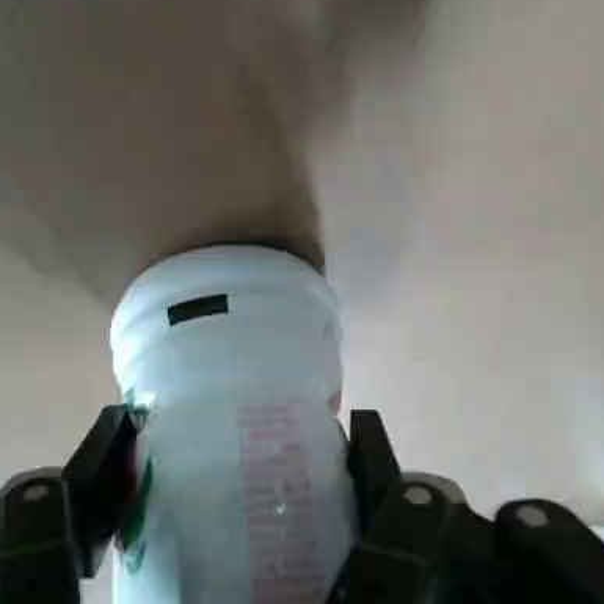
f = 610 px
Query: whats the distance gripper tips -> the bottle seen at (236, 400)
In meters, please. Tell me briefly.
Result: From the end effector fingertips to the bottle seen at (236, 400) it is 0.029 m.
